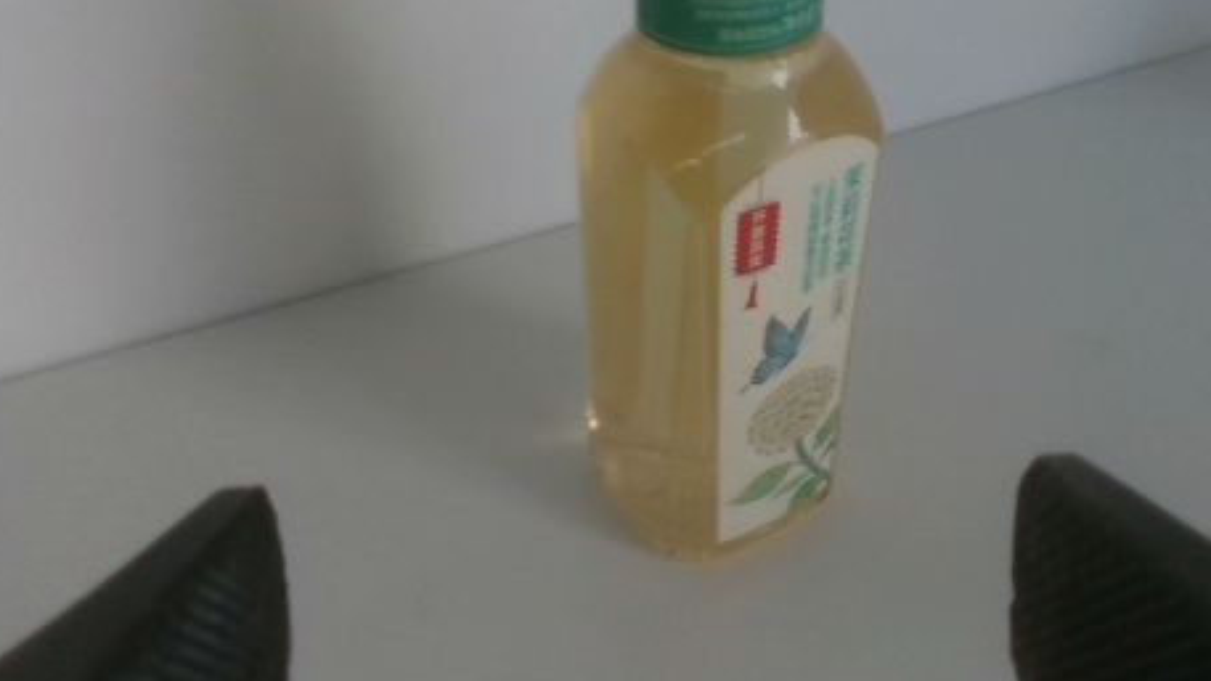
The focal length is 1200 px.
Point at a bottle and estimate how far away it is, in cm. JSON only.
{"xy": [727, 112], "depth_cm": 25.5}
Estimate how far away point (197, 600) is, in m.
0.096
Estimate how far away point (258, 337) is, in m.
0.436
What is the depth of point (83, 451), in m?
0.390
